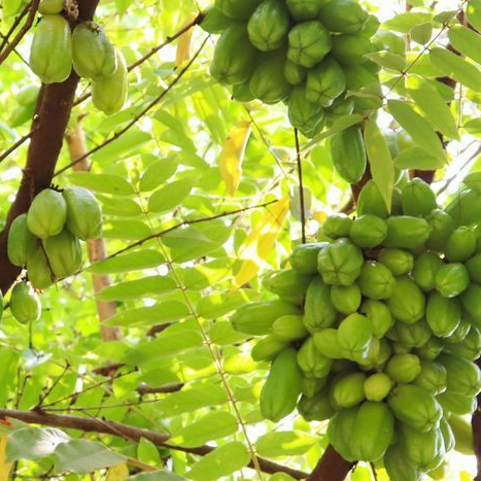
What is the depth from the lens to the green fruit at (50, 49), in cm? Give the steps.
Opposite edges: (46, 15), (50, 83)
True span across the line of sight ≈ 14.5 cm
Span in pixels = √((50 - 46)² + (83 - 15)²) = 68 px
Focal length ≈ 1120 px
Distance = focal length · true span / span in pixels = 1120 · 14.5 / 68 = 238.8 cm
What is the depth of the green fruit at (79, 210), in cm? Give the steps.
Opposite edges: (80, 186), (87, 241)
True span across the line of sight ≈ 12.4 cm
Span in pixels = √((87 - 80)² + (241 - 186)²) = 55 px
Distance = focal length · true span / span in pixels = 1120 · 12.4 / 55 = 252.5 cm
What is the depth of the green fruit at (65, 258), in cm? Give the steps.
Opposite edges: (57, 234), (74, 275)
True span across the line of sight ≈ 10.1 cm
Span in pixels = √((74 - 57)² + (275 - 234)²) = 44 px
Distance = focal length · true span / span in pixels = 1120 · 10.1 / 44 = 257.1 cm
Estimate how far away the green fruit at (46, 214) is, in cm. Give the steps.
Opposite edges: (47, 188), (47, 238)
True span across the line of sight ≈ 11.1 cm
Span in pixels = 238 - 188 = 50 px
Distance = focal length · true span / span in pixels = 1120 · 11.1 / 50 = 248.6 cm
